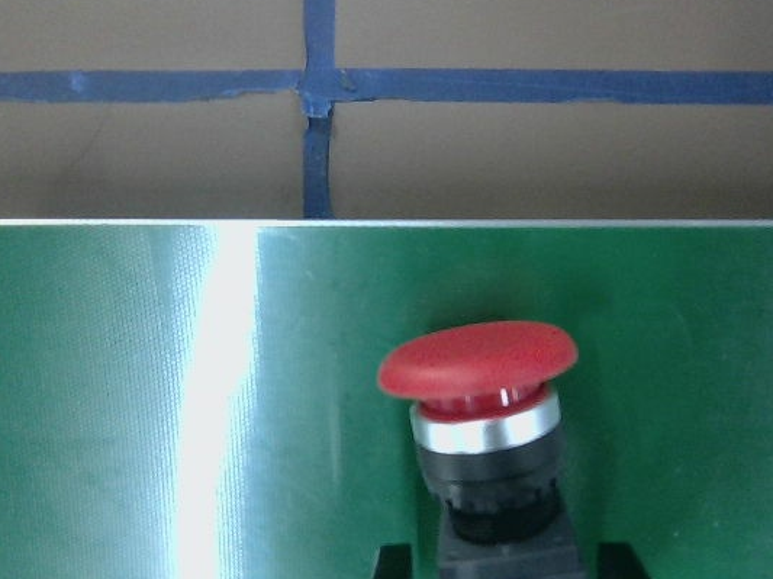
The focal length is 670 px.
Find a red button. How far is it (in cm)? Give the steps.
Location: (477, 370)
Opposite edges: (378, 380), (575, 361)
Apparent span = √((575 − 378)² + (380 − 361)²) = 198 px
Physical span ≈ 4.1 cm
Depth = focal length × physical span / apparent span = 670 × 4.1 / 198 = 13.9 cm
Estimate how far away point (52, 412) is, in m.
0.159
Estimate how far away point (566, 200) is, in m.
0.215
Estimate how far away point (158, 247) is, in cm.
15.2
